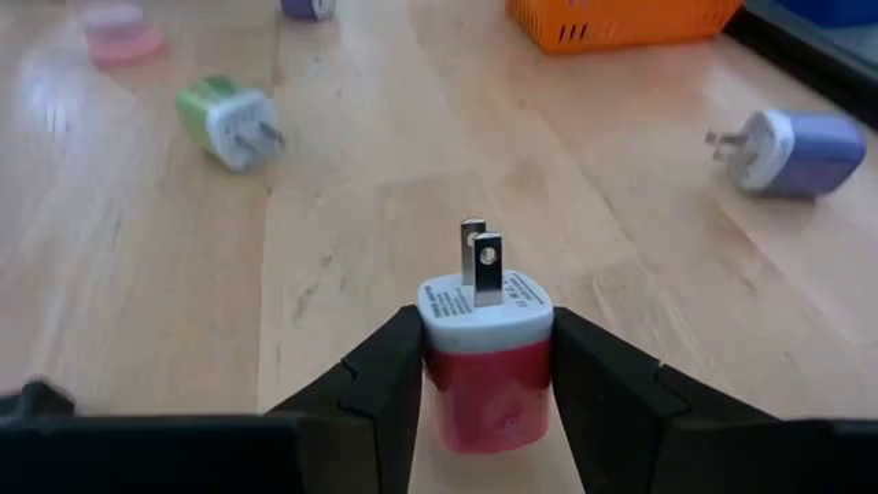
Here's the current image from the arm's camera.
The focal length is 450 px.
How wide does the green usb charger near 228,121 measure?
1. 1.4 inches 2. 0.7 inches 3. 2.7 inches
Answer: 1.
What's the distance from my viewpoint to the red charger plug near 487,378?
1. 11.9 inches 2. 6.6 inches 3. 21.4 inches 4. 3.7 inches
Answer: 4.
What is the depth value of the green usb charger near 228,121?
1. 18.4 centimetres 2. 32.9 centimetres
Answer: 1.
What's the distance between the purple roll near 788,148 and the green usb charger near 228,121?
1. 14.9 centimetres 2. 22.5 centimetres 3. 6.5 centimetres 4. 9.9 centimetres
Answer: 2.
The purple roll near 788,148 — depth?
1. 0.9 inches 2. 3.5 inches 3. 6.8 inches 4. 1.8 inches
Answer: 3.
